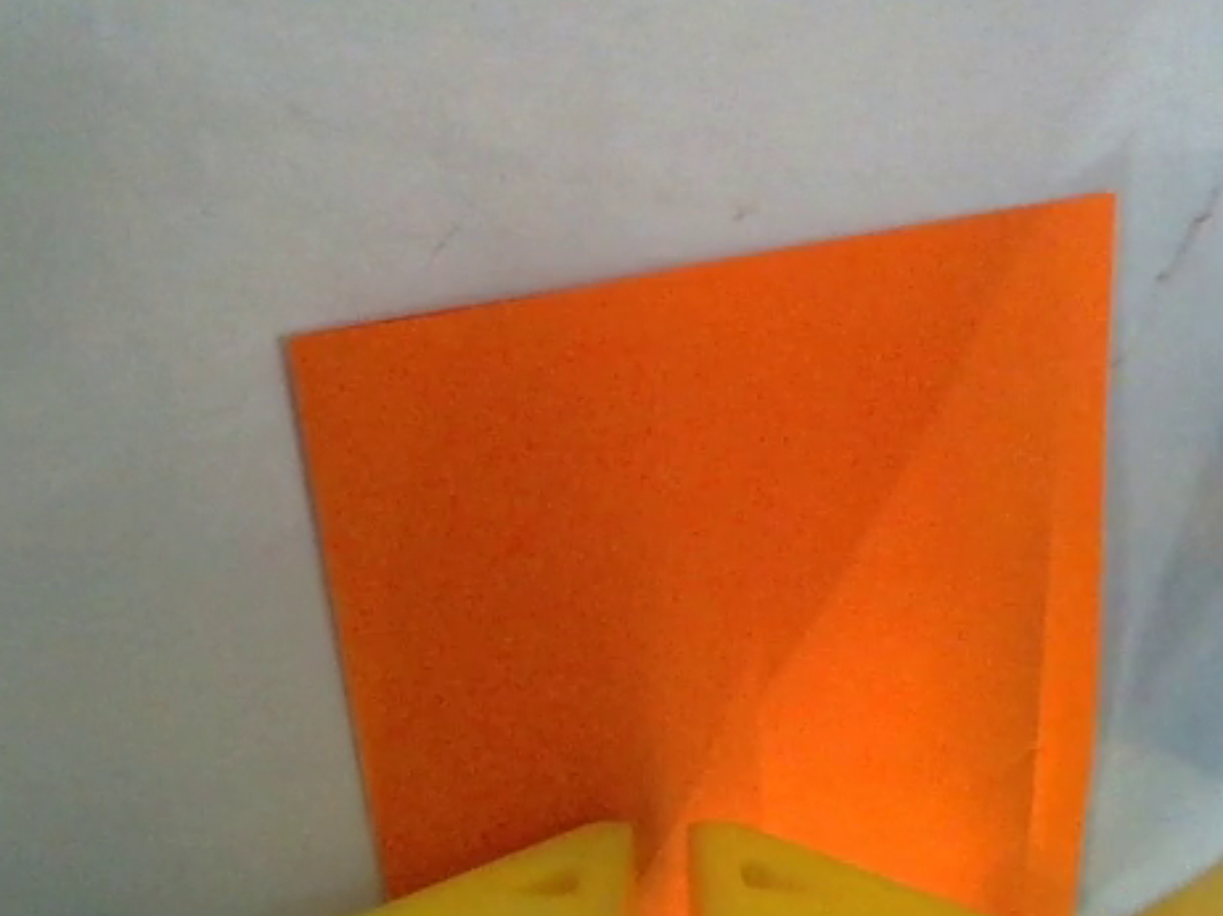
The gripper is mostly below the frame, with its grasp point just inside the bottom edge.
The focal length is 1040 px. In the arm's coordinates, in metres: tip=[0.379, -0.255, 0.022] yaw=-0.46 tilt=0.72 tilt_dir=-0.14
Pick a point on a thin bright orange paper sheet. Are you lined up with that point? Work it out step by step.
Thin bright orange paper sheet: at (694, 570)
Where the gripper would land if it went straight down: (642, 864)
Gap right in the picture ≈ 0.005 m
Gap up in the picture ≈ 0.027 m
Picture right, in the arm's axes = (cos(yaw), sin(yaw)) = (cos(-0.46), sin(-0.46)) = (0.896, -0.444)
Picture up, in the arm's axes = (-sin(yaw), cos(yaw)) = (0.444, 0.896)
Move = gap right · picture right + gap up · picture up = 0.005 · (0.896, -0.444) + 0.027 · (0.444, 0.896) = (0.016, 0.022) m
New position = tip + move = (0.379, -0.255) + (0.016, 0.022) = (0.395, -0.233) m
Length of the move = √(0.016² + 0.022²) = 0.027 m
Lined up (within 0.02 m)? 0.027 ≥ 0.02, so no
